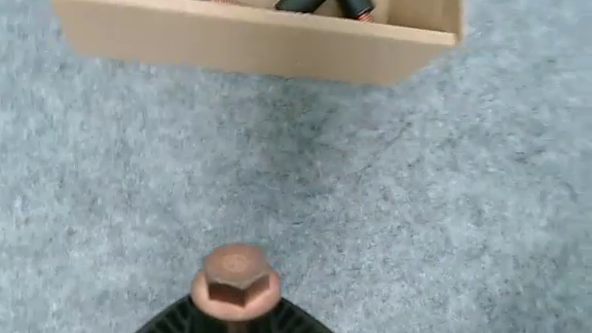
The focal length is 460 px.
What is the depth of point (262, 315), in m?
0.12
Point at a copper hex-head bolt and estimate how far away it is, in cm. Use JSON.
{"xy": [236, 287], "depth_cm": 11.4}
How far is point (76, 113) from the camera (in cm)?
25.2
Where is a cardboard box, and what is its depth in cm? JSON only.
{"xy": [111, 20], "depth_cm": 21.2}
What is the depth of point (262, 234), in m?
0.27
